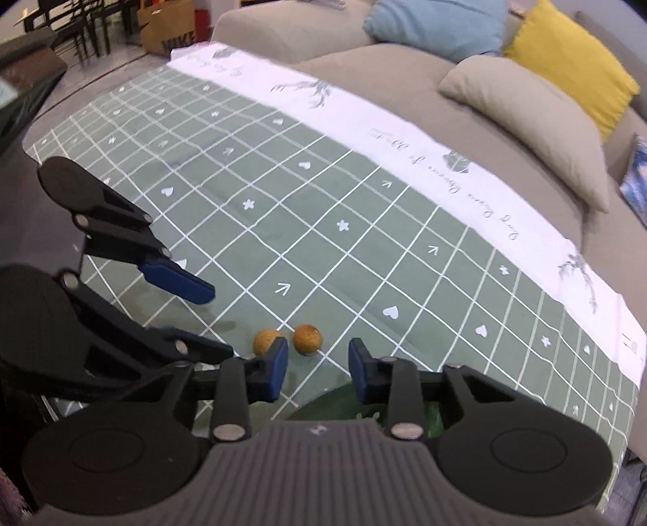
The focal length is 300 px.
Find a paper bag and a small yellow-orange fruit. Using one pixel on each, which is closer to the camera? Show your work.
Paper bag: pixel (174, 33), depth: about 123.9 cm
Small yellow-orange fruit: pixel (306, 338), depth: about 24.4 cm
Compare the depths: 24.4 < 123.9
Answer: small yellow-orange fruit
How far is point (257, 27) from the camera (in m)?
0.56
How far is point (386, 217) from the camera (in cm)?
34.6
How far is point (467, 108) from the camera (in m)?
0.52
